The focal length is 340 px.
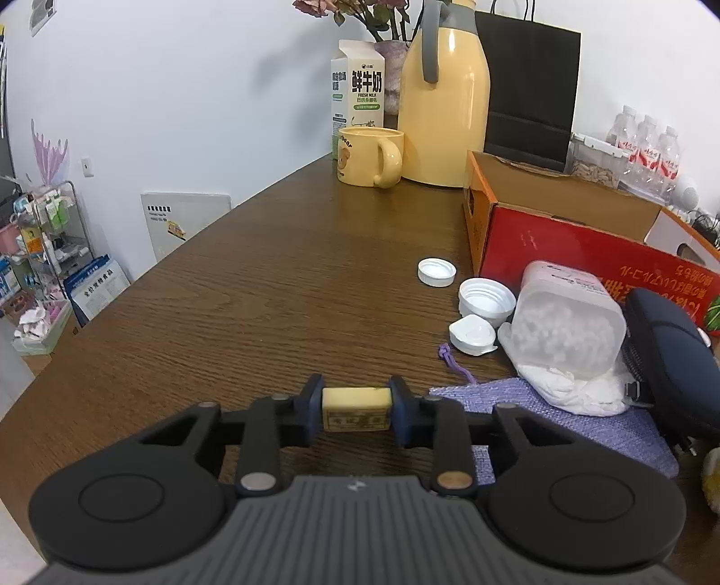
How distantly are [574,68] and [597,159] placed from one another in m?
0.174

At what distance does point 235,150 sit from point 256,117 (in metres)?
0.117

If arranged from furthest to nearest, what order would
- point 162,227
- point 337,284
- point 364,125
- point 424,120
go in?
1. point 162,227
2. point 364,125
3. point 424,120
4. point 337,284

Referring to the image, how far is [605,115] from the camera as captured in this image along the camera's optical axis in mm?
496

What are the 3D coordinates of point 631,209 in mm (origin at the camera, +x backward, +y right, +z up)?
(-358, 400, 134)

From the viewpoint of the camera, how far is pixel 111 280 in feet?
3.874

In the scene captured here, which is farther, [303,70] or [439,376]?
[303,70]

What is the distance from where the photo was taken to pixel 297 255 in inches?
11.58

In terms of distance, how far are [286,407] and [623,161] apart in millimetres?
670

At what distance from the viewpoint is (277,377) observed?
18.2 centimetres

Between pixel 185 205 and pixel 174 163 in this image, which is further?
pixel 185 205

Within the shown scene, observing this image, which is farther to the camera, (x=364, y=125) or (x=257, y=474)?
(x=364, y=125)

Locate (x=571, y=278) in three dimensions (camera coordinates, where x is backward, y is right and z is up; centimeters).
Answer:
(-18.1, 13.5, 1.4)

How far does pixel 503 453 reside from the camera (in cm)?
7.8

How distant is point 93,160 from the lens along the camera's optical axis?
975 millimetres

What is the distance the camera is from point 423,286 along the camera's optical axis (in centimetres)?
25.8

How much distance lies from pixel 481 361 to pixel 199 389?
6.54 inches

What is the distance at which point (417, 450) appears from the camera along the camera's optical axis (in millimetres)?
146

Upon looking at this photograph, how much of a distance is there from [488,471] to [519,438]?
0.068 m

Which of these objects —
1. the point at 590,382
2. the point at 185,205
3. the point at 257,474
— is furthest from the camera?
the point at 185,205

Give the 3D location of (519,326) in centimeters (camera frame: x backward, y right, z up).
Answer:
(-16.6, 8.7, -1.3)

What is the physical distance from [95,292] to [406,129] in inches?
53.08

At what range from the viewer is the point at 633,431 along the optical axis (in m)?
0.128
